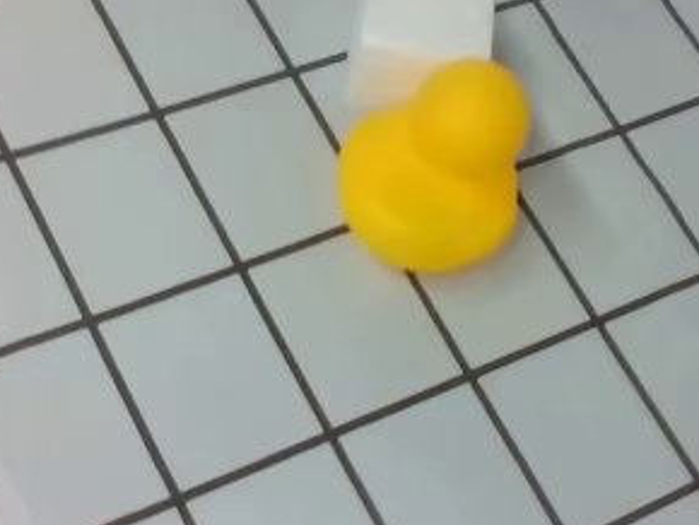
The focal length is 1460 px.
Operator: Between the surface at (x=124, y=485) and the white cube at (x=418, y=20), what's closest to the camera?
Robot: the surface at (x=124, y=485)
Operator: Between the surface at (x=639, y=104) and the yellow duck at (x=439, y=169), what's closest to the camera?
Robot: the yellow duck at (x=439, y=169)
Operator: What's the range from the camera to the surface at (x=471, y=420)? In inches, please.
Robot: 13.6 inches
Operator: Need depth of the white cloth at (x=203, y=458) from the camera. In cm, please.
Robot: 32.4 centimeters
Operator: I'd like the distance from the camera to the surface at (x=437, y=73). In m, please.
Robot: 0.358 meters
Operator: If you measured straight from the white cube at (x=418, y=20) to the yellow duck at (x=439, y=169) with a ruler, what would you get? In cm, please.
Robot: 4.3 centimeters
